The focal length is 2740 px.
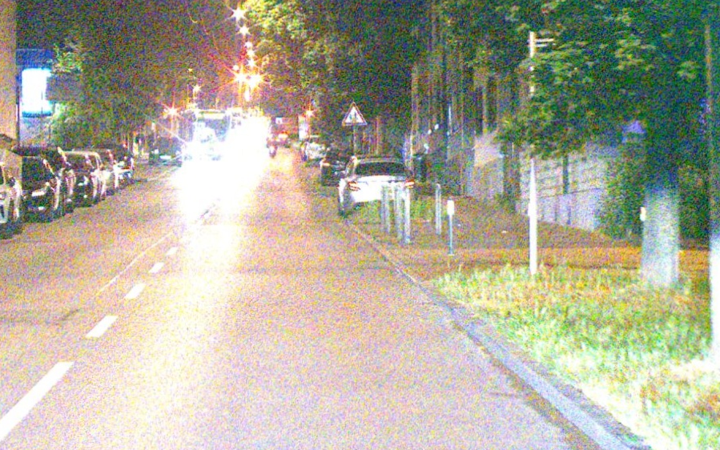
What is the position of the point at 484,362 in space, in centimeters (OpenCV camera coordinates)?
(92, 101, 2034)

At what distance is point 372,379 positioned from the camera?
18826 mm

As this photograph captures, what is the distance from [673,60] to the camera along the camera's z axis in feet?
82.5

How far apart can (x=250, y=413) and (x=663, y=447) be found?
372cm

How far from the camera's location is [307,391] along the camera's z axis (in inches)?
692

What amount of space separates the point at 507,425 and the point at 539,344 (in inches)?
180

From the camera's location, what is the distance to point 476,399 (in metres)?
16.9

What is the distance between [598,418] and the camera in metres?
15.0

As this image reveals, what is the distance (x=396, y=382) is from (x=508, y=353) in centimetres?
289

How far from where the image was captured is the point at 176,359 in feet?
67.4

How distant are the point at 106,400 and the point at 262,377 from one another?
7.00 feet

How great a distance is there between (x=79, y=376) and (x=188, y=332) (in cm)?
474

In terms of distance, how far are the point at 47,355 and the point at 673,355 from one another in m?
4.96

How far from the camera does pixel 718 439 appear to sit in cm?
1288

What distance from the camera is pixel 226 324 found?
81.0 ft

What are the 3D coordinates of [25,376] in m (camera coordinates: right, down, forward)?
(-2.32, 1.04, 18.99)

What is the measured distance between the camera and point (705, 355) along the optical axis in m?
18.7

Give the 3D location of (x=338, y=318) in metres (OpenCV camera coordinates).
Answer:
(-0.20, 0.87, 25.81)
